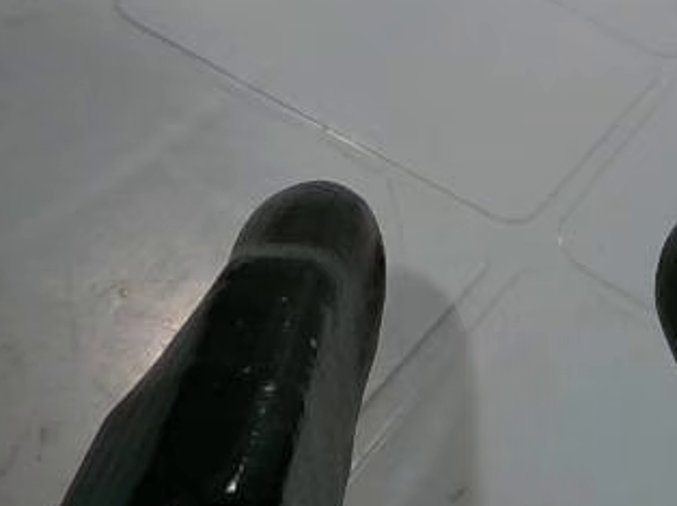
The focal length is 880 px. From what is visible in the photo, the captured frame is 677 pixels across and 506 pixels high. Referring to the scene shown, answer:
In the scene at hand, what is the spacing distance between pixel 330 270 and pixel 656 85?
169 millimetres

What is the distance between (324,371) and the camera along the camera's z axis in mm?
73

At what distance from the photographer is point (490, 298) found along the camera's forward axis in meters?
0.146

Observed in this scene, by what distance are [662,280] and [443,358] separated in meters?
0.040

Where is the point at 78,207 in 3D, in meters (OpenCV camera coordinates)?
(-0.038, -0.007, 0.136)

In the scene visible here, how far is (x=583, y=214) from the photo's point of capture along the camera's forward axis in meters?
0.169

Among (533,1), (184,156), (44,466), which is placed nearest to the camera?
(44,466)

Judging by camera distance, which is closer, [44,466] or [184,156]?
[44,466]

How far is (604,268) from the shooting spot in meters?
0.160

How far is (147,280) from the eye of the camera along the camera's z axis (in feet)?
0.426

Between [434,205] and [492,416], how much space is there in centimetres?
4.5

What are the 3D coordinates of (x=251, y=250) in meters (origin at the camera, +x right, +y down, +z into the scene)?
(-0.008, 0.000, 0.086)

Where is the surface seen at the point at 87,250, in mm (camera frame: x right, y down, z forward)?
(-35, -1, 131)

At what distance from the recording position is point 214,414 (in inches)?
2.57

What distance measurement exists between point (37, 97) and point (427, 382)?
7.9 cm

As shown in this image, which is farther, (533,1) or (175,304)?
(533,1)

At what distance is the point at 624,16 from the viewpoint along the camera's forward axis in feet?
0.799

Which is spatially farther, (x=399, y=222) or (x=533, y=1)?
(x=533, y=1)

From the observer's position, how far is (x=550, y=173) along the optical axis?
176 mm

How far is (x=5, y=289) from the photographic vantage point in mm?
123

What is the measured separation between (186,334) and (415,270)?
0.077 metres

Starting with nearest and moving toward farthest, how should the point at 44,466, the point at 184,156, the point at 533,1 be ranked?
the point at 44,466, the point at 184,156, the point at 533,1

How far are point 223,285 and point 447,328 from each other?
67mm
